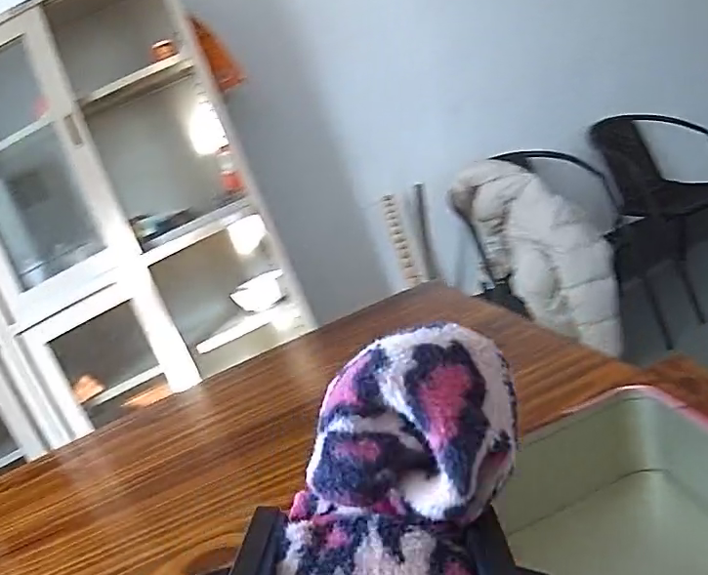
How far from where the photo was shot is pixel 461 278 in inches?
87.51

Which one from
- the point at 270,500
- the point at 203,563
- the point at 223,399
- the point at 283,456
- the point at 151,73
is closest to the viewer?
the point at 203,563

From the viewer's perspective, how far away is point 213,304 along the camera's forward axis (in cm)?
192.4

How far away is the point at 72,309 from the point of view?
62.35 inches

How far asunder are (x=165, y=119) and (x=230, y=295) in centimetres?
63.6

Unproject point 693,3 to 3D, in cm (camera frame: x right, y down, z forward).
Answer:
(164.9, -147.9, 241.0)

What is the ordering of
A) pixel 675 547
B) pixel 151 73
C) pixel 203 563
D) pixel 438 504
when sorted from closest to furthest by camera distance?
pixel 438 504, pixel 675 547, pixel 203 563, pixel 151 73

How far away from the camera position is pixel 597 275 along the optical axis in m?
1.744

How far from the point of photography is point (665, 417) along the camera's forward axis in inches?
10.70

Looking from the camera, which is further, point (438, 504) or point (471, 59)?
point (471, 59)

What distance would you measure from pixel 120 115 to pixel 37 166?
0.380 metres

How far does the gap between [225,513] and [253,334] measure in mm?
1419

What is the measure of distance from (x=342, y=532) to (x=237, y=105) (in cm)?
205.9

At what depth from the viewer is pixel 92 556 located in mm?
446

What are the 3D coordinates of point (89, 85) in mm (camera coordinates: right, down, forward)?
(-876, -698, 1800)

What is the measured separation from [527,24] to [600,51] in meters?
0.367

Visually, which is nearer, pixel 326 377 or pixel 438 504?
pixel 438 504

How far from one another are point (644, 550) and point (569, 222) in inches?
65.40

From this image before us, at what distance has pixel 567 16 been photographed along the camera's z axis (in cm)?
225.4

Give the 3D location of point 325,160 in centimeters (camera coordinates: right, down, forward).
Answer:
(-10.0, -45.0, 209.8)

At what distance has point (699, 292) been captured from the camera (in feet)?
6.973

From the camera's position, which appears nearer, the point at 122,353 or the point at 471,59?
the point at 122,353

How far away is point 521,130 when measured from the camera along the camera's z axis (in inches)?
89.23
